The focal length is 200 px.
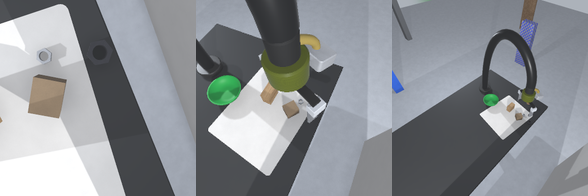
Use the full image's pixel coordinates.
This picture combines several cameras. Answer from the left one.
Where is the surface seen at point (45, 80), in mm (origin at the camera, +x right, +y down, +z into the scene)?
(-55, -19, 206)

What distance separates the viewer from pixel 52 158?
0.260 metres

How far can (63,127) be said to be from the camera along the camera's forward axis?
253 mm

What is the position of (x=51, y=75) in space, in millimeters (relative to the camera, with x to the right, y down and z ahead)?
(-57, -27, 238)

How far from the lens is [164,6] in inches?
30.74

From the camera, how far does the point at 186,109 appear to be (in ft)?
3.276

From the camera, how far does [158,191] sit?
28.6 centimetres

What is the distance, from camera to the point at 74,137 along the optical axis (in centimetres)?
25.7

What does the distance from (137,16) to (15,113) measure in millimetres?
836

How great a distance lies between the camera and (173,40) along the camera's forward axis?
0.822m

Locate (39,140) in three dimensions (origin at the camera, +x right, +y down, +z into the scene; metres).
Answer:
(-0.075, 0.055, 0.253)

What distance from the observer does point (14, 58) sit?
229mm

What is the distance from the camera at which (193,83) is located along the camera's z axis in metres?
0.835
